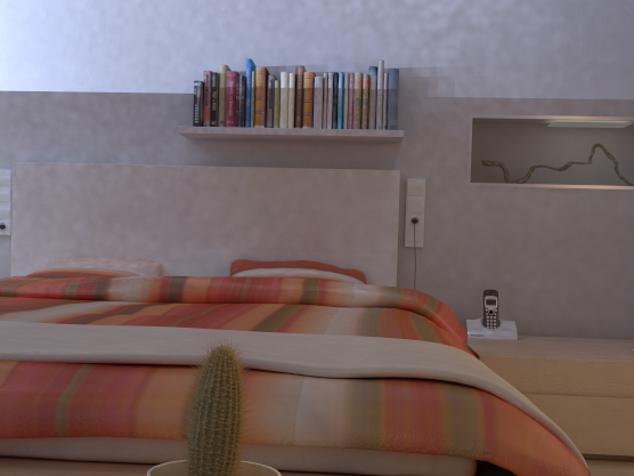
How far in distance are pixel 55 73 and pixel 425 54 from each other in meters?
1.60

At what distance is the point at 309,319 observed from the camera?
254cm

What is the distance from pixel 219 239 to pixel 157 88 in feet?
2.35

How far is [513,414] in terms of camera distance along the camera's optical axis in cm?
142

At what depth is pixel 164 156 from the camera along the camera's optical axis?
4354mm

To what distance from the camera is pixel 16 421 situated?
1388 millimetres

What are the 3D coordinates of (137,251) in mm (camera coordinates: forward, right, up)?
(4252, -762, -58)

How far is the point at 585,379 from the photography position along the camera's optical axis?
3343 mm

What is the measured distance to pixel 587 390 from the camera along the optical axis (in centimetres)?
334

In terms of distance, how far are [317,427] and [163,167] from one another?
118 inches

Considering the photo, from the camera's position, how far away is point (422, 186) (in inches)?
169

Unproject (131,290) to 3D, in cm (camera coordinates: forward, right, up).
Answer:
(321, -59, -17)

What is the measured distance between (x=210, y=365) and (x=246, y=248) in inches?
126

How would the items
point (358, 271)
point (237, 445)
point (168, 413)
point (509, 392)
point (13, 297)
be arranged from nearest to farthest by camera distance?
1. point (237, 445)
2. point (168, 413)
3. point (509, 392)
4. point (13, 297)
5. point (358, 271)

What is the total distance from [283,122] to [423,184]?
25.6 inches

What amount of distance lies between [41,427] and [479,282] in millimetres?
3095

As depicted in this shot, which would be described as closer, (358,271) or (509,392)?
(509,392)

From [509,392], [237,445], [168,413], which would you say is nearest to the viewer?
[237,445]

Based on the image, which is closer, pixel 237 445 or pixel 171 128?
pixel 237 445

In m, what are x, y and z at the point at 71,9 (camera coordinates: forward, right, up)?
(4.37, -1.07, 0.99)

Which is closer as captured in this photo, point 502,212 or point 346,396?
point 346,396

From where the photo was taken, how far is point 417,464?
55.8 inches

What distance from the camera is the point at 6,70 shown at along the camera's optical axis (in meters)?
4.39
